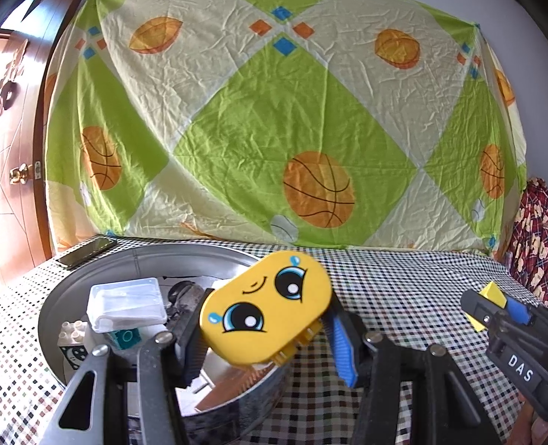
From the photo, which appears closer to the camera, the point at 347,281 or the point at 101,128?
the point at 347,281

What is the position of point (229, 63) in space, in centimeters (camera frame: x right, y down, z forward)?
(-8.6, -32.3, 37.1)

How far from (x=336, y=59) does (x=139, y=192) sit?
51.9 centimetres

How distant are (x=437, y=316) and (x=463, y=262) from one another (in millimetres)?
289

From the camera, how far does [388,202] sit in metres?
0.460

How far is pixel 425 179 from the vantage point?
440mm

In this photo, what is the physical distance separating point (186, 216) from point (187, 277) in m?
0.197

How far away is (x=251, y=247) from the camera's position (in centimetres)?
48.1

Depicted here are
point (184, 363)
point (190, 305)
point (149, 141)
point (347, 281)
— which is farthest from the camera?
point (149, 141)

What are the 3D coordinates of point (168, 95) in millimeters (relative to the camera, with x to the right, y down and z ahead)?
(-217, -270, 384)

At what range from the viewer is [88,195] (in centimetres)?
43.4

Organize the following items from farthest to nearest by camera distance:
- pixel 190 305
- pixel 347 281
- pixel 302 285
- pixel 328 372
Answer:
pixel 347 281 > pixel 190 305 > pixel 328 372 > pixel 302 285

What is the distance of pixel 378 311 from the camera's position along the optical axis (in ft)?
0.916

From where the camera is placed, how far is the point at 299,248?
496 millimetres

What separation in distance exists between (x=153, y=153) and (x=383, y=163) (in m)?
0.499

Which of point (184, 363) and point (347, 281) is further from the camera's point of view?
point (347, 281)

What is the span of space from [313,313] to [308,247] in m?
0.420

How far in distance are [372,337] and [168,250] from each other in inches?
11.87

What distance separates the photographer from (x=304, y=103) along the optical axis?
1.305 feet

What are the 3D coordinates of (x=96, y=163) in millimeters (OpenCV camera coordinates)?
(-419, -150, 406)

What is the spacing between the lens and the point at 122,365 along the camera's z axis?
0.190 ft

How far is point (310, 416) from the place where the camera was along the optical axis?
13.2cm

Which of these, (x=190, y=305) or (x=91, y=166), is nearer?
(x=190, y=305)
